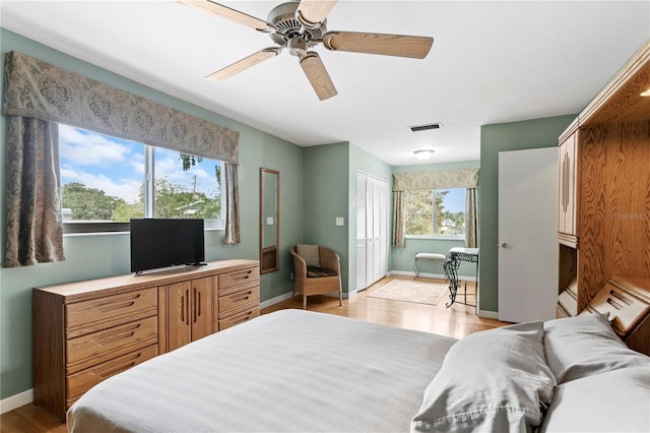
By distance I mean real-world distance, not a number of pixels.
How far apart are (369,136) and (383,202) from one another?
2239 millimetres

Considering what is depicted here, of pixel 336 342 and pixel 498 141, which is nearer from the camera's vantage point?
pixel 336 342

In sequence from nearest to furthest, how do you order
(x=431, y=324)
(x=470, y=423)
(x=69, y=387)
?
(x=470, y=423) < (x=69, y=387) < (x=431, y=324)

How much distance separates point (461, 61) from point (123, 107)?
2.90 meters

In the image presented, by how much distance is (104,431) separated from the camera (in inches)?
40.0

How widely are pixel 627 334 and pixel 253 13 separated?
2.70 metres

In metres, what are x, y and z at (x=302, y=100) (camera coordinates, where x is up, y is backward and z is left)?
(1.25, -3.25, 0.25)

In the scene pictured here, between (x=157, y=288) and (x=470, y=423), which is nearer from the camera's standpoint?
(x=470, y=423)

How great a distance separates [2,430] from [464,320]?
4323 millimetres

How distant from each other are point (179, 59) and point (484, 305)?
4.44m

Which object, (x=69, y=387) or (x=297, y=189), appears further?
(x=297, y=189)

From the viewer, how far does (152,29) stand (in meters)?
2.06

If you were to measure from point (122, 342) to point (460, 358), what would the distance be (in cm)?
234

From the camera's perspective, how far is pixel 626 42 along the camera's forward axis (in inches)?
84.6

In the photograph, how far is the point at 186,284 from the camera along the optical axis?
2.74 m

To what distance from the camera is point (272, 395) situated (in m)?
1.11

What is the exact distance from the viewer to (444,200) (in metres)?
6.80

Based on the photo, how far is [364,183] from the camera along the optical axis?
5605 millimetres

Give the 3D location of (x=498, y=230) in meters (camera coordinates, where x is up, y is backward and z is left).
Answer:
(-0.18, -3.93, -2.25)

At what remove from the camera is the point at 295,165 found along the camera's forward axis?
5.18 metres

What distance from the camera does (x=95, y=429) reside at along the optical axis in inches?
40.8

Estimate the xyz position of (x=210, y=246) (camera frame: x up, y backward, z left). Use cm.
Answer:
(-36, -363, 137)

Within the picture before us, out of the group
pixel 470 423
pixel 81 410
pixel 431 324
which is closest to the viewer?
pixel 470 423
